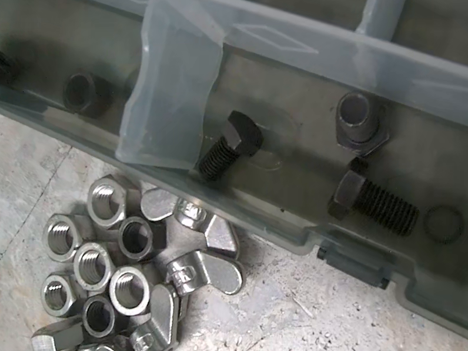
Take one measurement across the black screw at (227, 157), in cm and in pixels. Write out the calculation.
Physical size ≈ 3.2 cm
Endpoints: (213, 181), (252, 120)
Size in the image = sqrt((252 - 213)^2 + (181 - 120)^2) = 72 px
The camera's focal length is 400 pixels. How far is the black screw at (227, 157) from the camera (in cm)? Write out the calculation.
Depth = focal length * physical size / size in the image = 400 * 3.2 / 72 = 17.8 cm
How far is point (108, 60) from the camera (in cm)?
21.3
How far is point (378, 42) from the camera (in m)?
0.117
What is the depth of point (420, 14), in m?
0.168
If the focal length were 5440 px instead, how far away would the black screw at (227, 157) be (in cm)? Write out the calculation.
Depth = focal length * physical size / size in the image = 5440 * 3.2 / 72 = 241.8 cm
